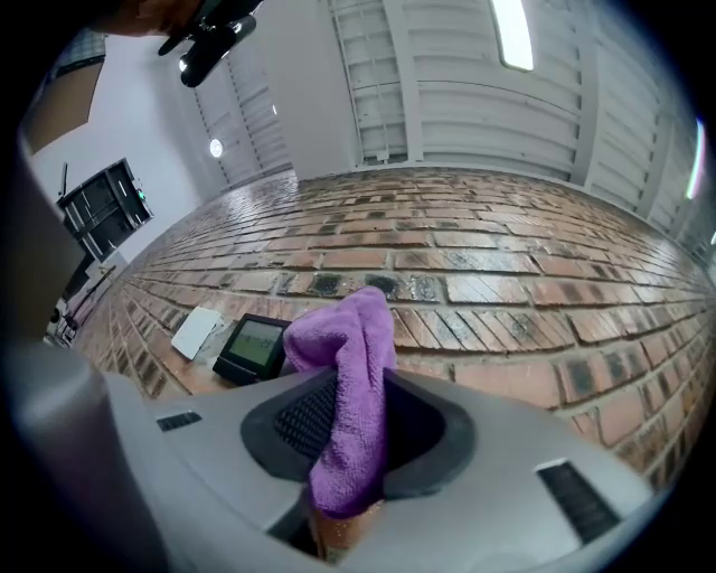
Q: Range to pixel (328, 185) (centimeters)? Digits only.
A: 75.1
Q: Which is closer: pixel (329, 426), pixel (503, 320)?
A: pixel (329, 426)
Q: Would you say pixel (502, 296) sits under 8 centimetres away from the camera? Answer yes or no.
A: no
